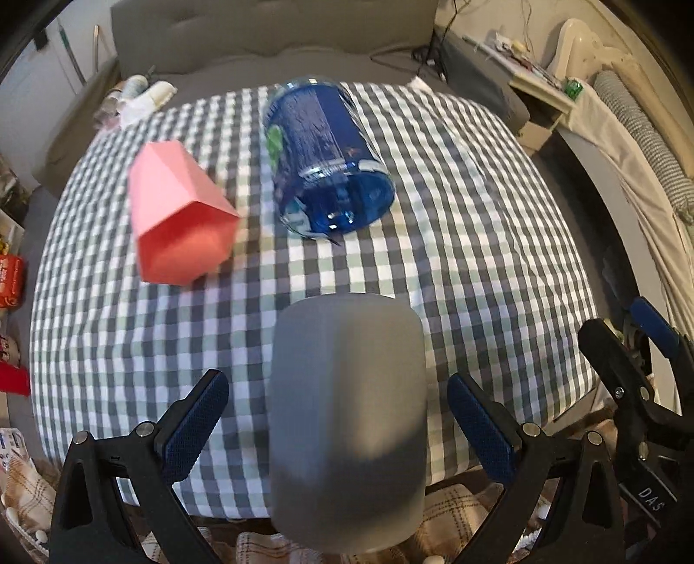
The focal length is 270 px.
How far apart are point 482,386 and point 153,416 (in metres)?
0.217

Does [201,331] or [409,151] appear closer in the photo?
[201,331]

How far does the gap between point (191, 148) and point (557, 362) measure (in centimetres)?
38.0

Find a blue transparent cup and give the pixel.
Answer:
[325,161]

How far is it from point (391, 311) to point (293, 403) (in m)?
0.050

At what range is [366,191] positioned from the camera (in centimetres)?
14.1

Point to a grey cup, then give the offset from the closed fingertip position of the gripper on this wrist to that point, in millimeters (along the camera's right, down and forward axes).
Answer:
(347, 417), offset (4, 4, -49)

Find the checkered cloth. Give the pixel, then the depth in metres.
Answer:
(477, 260), 0.184 metres

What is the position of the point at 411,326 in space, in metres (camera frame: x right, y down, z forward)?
(0.029, 0.011, 0.102)

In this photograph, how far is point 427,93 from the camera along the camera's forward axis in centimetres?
25.1

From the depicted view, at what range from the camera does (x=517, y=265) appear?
18.3 centimetres

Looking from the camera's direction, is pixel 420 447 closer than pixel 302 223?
Yes

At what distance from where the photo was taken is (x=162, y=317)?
0.149 meters

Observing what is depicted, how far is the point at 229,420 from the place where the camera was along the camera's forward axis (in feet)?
0.443

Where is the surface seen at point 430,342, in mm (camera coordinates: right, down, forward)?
(58, 28, 157)

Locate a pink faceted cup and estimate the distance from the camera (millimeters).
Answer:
(178, 217), 111 millimeters

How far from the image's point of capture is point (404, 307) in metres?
0.105

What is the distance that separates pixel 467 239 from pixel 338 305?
14.5 centimetres

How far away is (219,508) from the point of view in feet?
0.377

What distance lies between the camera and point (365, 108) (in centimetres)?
22.3

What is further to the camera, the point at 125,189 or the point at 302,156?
the point at 125,189
